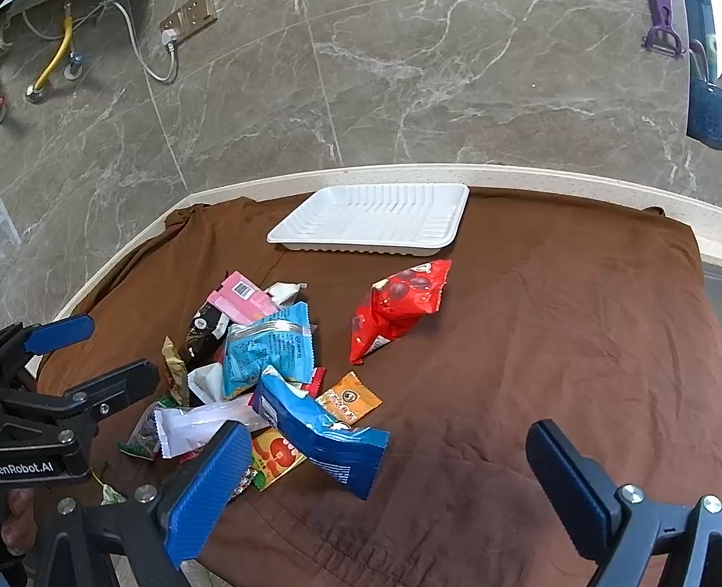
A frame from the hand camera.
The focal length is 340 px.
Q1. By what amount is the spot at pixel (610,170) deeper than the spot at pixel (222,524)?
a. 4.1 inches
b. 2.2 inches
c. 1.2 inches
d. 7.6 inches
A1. d

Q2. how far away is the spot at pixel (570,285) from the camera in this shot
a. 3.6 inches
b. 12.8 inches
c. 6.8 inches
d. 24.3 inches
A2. b

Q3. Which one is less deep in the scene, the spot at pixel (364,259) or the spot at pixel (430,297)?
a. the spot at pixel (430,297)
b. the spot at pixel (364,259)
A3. a

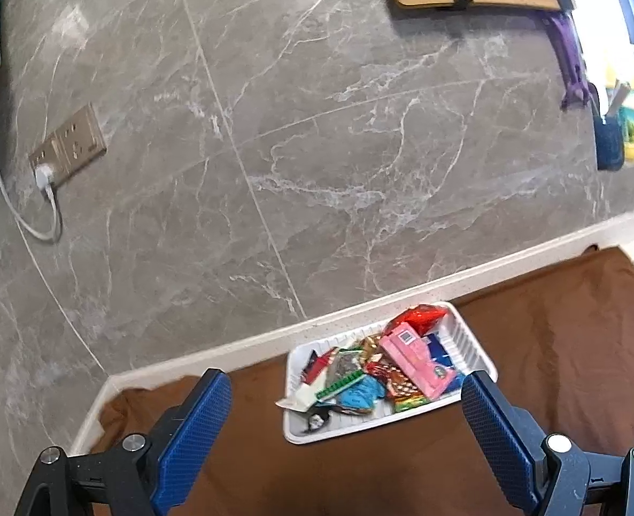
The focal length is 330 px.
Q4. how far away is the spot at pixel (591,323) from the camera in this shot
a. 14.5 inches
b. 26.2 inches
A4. a

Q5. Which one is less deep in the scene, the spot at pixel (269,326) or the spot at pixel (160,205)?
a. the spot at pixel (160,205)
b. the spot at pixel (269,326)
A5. a

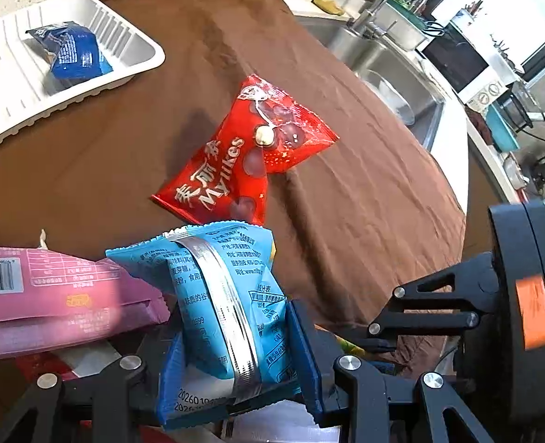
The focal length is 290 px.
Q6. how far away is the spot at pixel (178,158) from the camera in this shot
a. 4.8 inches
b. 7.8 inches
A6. b

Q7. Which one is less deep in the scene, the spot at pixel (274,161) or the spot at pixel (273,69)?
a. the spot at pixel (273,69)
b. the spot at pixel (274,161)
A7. b

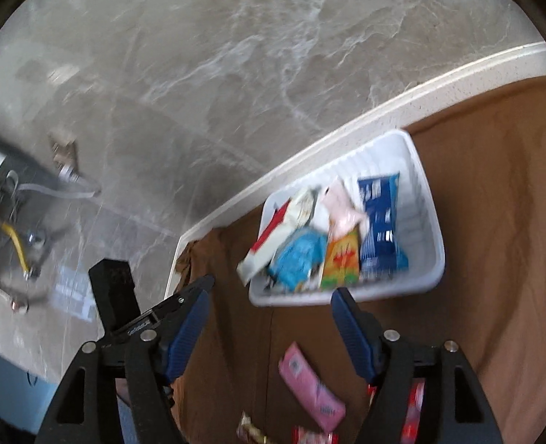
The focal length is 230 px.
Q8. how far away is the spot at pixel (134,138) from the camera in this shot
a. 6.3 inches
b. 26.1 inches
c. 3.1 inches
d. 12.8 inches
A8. d

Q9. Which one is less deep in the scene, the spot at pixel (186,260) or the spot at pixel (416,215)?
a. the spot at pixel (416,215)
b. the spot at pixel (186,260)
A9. a

